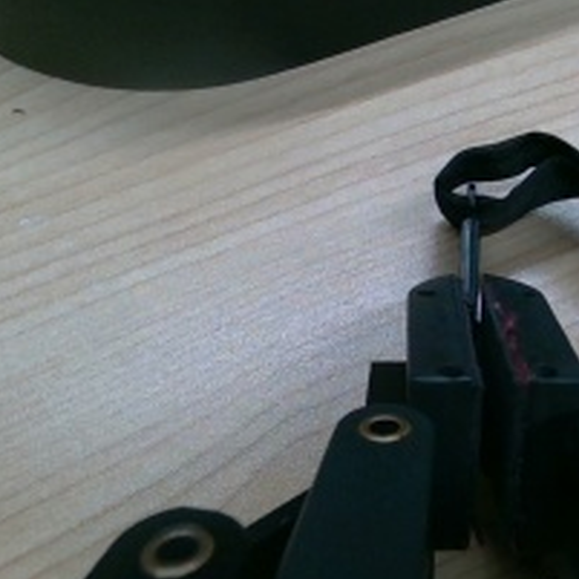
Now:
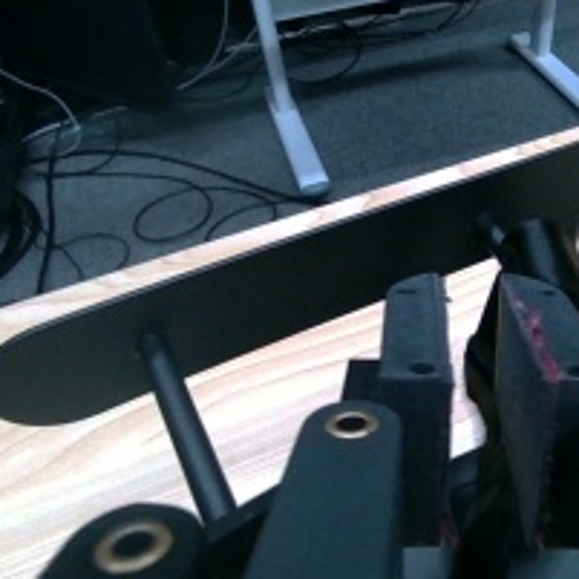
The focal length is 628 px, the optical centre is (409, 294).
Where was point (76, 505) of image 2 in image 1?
out of view
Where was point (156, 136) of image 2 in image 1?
out of view
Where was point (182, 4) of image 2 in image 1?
out of view
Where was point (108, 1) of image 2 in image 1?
out of view
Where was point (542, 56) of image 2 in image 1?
out of view
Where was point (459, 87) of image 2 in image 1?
out of view
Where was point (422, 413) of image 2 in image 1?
on the gripper
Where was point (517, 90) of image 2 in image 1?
out of view
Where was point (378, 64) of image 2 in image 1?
out of view
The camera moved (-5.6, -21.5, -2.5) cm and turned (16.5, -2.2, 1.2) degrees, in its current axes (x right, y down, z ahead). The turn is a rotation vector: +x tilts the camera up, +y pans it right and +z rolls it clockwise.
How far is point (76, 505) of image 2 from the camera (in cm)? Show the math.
Same point in image 1: out of view, so can't triangulate
Estimated depth ≈ 28.7 cm
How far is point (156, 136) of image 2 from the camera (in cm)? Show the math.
Same point in image 1: out of view, so can't triangulate
Estimated depth ≈ 160.1 cm
